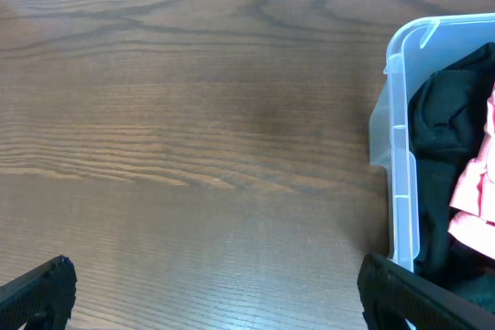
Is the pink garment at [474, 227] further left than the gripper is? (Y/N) N
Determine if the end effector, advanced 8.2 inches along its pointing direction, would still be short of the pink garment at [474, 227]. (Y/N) N
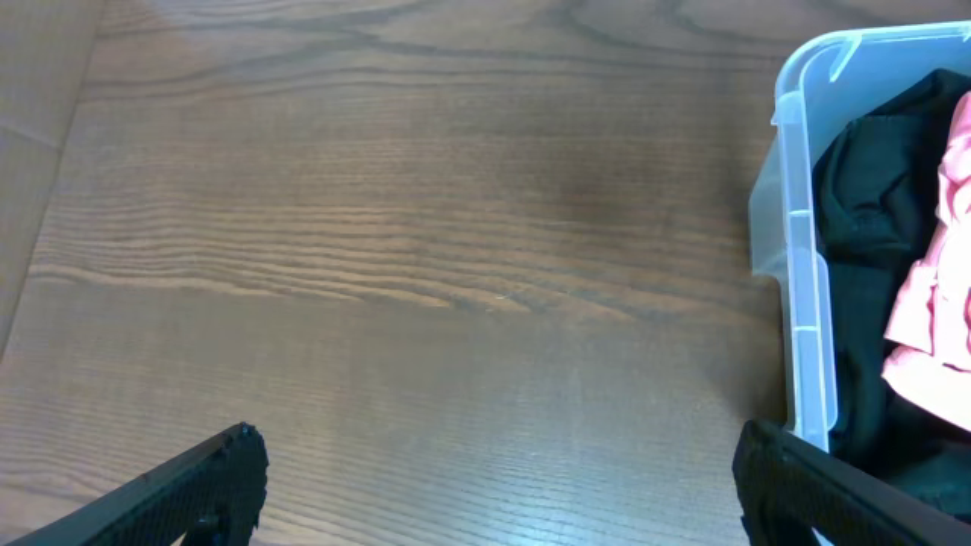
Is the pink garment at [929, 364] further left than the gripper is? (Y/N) N
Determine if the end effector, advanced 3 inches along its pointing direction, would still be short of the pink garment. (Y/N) Y
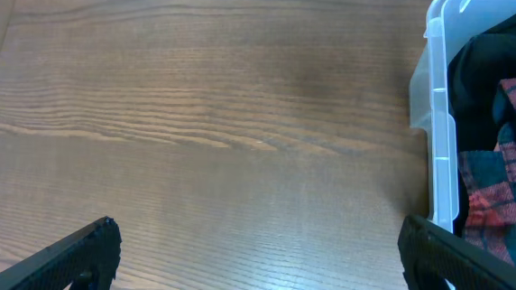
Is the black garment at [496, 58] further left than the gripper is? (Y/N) N
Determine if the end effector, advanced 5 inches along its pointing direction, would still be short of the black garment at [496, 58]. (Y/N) Y
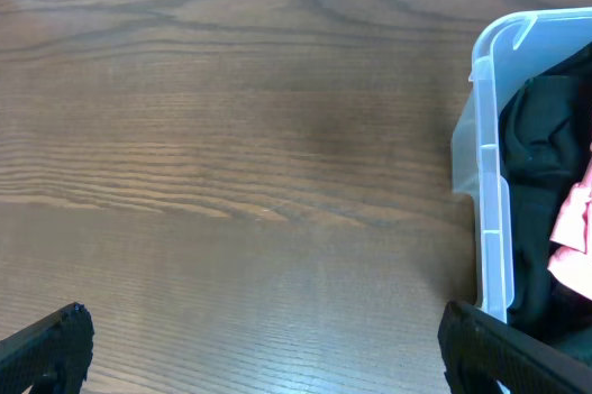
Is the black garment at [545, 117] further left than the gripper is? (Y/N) N
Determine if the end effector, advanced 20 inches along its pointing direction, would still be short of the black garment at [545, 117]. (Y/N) N
